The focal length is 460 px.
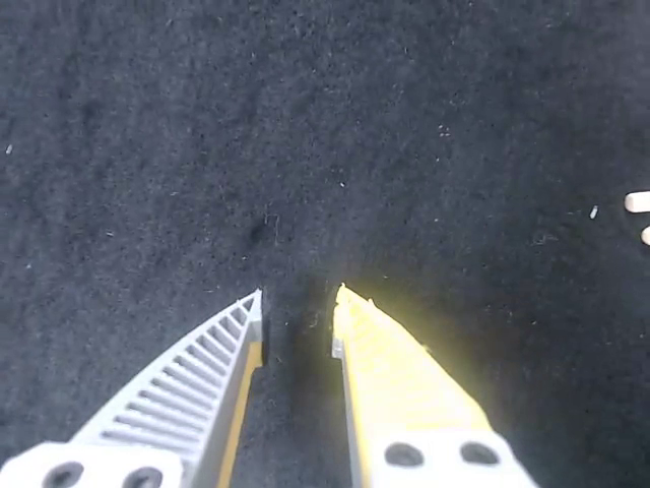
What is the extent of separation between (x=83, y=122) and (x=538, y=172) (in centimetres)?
13.9

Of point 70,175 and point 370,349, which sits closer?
point 370,349

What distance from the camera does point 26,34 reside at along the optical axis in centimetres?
14.3

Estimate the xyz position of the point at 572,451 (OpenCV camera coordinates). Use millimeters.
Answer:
(77, 63, 137)

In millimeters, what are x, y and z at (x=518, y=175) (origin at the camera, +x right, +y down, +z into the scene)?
(61, -19, 139)

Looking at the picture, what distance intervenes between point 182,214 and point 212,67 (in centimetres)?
4.6

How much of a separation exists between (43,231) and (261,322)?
0.256ft

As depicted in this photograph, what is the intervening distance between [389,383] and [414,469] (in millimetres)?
21

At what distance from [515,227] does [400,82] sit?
55mm

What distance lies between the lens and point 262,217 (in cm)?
14.0

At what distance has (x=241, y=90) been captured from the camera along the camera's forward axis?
0.463 ft

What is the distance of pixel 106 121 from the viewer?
0.14 metres

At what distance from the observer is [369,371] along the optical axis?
9.6 centimetres

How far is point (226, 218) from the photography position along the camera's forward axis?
0.14 m

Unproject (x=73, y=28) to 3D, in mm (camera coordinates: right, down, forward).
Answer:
(-74, -64, 143)

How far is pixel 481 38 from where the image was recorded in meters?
0.14

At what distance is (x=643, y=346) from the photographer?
137 millimetres

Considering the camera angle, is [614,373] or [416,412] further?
[614,373]

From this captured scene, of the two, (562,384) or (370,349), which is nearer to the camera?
(370,349)

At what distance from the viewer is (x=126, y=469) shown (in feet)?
0.22

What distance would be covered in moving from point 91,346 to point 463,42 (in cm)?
14.5
